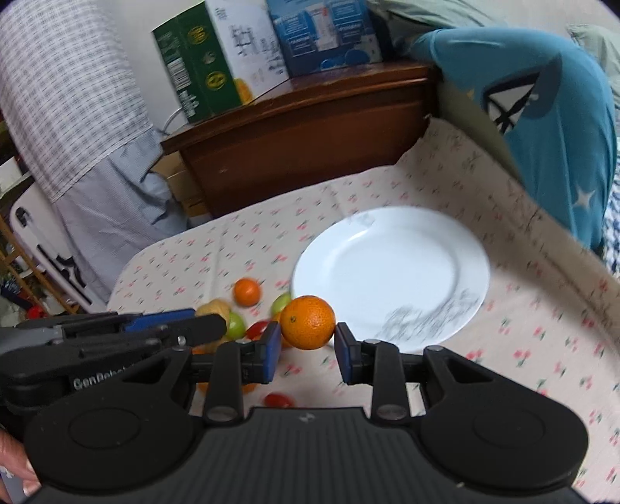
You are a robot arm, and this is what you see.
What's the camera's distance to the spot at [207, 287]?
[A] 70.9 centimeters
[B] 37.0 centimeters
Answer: B
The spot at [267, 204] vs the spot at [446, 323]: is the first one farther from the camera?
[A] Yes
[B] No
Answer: A
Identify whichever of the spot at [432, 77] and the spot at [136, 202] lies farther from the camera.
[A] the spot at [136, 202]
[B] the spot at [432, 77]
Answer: A
